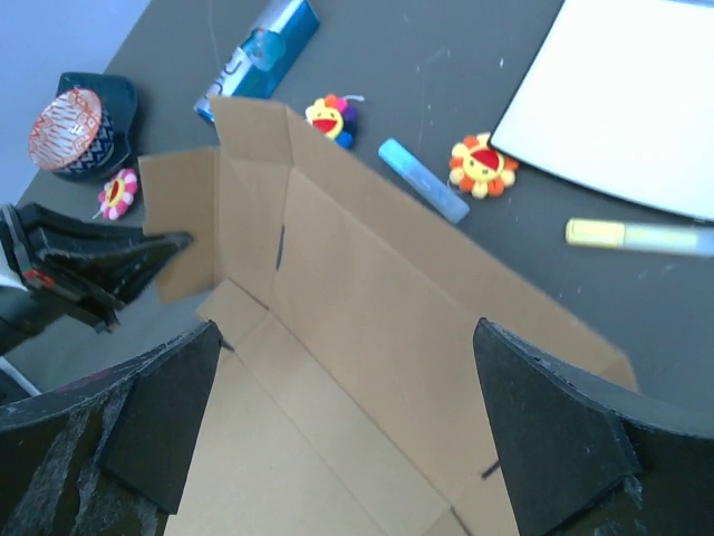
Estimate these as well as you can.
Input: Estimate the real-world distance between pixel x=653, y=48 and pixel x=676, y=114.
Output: 74 mm
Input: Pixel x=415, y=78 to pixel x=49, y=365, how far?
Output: 563 mm
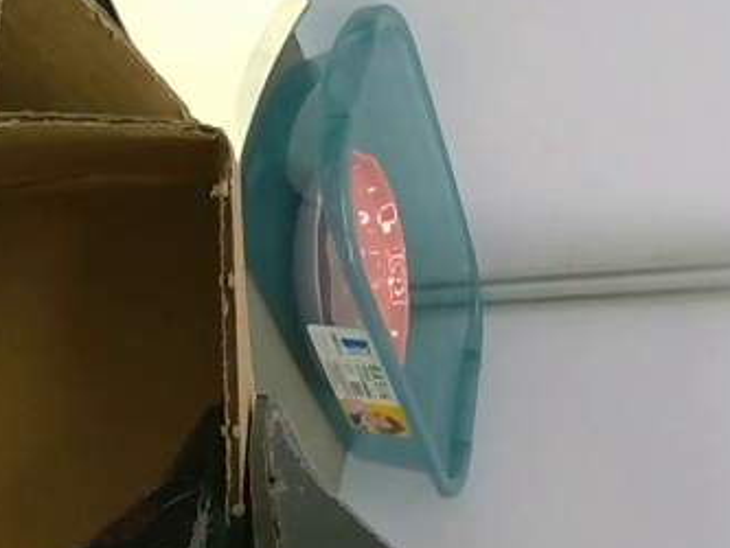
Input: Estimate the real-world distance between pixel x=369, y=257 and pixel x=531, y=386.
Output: 202 mm
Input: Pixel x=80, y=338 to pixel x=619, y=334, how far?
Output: 703 mm
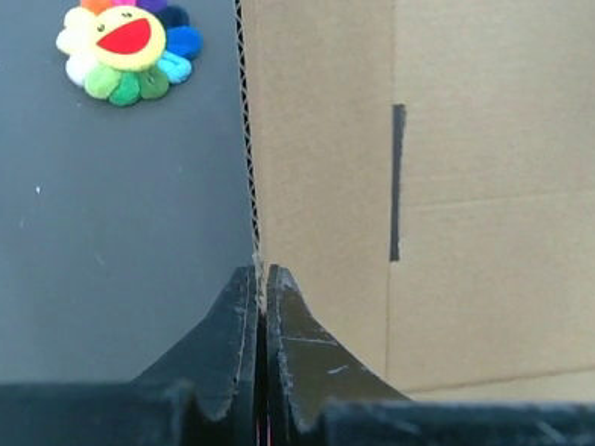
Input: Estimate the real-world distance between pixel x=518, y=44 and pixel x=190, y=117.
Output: 165 mm
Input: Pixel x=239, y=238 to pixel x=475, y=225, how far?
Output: 108 mm
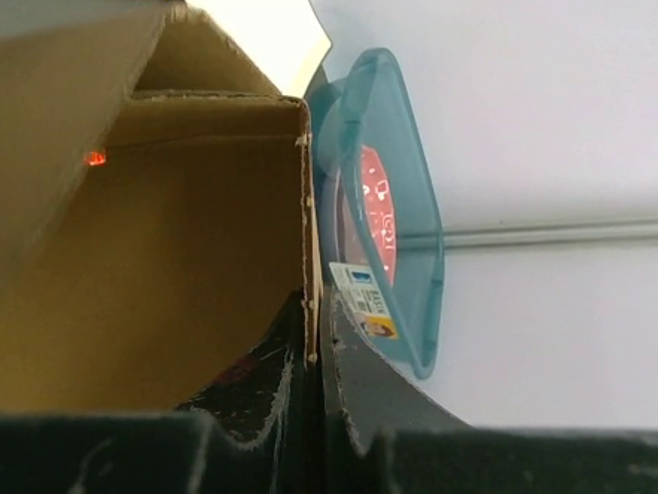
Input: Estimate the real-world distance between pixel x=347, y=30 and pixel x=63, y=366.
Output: 570 mm
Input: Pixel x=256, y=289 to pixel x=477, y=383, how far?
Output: 594 mm
